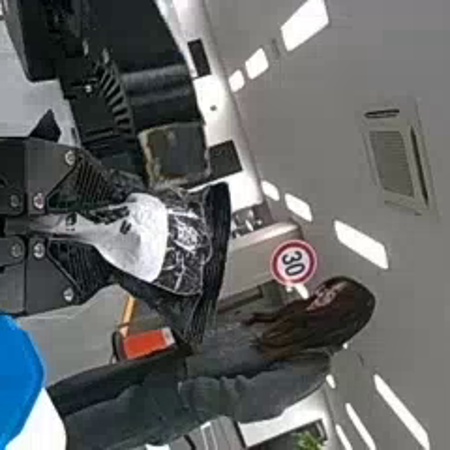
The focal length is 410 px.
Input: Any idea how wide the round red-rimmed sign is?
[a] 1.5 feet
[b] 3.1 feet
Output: a
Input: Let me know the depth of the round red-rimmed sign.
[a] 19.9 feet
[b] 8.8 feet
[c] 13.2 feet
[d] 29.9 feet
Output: c
